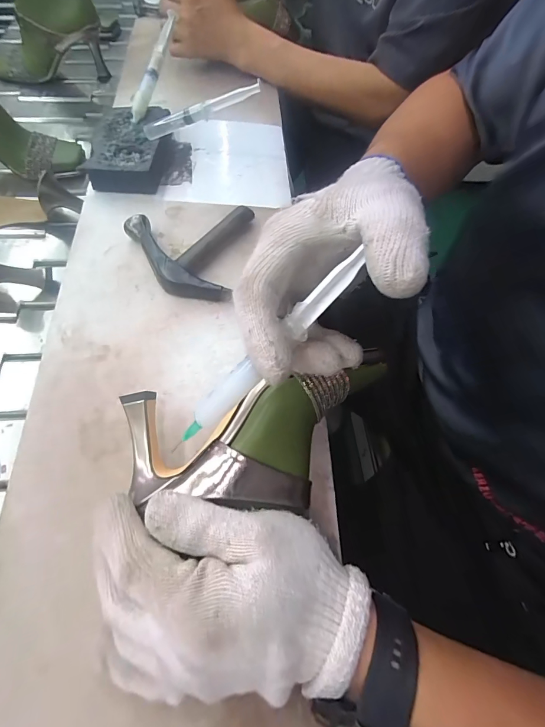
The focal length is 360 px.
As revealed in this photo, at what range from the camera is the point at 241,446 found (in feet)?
0.80

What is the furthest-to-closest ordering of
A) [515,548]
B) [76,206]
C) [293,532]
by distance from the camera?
[76,206]
[515,548]
[293,532]

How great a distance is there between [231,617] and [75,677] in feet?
0.44

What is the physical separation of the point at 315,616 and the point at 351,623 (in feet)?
0.06

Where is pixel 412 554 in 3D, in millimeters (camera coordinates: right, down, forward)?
(154, 206, 436)

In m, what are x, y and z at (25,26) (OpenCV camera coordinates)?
(-0.418, -0.569, 0.525)

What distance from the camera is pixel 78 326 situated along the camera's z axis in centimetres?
33.6

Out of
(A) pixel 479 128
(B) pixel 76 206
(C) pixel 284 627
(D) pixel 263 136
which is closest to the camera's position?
(C) pixel 284 627

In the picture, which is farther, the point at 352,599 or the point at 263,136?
the point at 263,136

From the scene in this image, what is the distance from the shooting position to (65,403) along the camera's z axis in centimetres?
30.4

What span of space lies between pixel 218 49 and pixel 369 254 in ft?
1.85

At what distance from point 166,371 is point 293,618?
20.6 centimetres

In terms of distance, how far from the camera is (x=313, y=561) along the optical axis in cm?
22.0

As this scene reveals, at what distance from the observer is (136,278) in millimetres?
361

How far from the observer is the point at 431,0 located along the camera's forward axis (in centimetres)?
42.4

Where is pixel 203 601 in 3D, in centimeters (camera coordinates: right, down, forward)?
(-3.4, 11.3, 19.0)

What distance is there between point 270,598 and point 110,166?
0.43 metres

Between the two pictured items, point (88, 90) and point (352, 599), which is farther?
point (88, 90)

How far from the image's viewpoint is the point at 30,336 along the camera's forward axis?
1.278ft

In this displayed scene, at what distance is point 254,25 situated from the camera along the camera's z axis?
474 mm

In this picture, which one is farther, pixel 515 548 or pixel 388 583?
pixel 388 583

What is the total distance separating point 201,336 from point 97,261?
0.15 metres

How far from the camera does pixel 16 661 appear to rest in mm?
246
